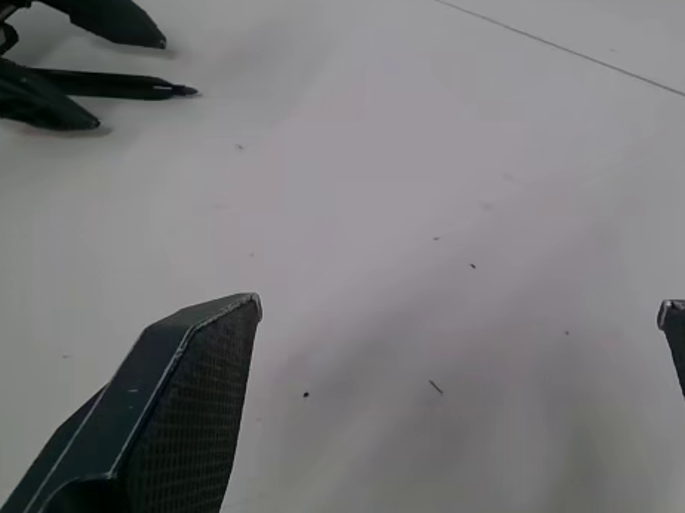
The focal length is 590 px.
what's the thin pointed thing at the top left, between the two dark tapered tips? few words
A black marker or pen
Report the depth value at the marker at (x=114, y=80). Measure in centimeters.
26.5 cm.
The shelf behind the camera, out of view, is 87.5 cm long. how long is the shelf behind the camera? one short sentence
The shelf is 87.5 cm long.
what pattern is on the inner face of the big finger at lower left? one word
Grid
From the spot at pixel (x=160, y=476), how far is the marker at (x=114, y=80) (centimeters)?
23.8 cm.
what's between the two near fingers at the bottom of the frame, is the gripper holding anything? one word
Nothing
